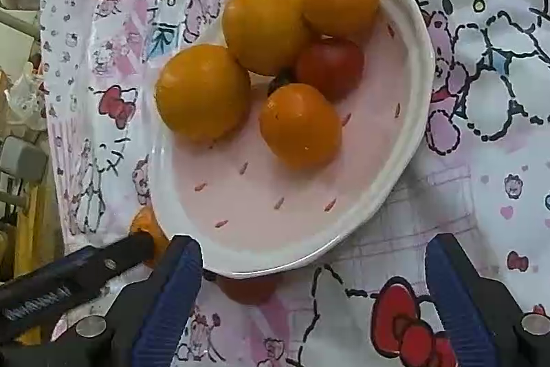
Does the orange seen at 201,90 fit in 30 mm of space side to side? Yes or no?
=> no
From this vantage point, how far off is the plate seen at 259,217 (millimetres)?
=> It's 239 mm away.
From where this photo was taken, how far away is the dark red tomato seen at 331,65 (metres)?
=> Close to 0.227 m.
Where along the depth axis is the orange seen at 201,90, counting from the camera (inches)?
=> I'd estimate 9.7 in.
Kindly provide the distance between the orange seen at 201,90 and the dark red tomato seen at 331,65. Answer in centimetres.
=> approx 7.9 cm
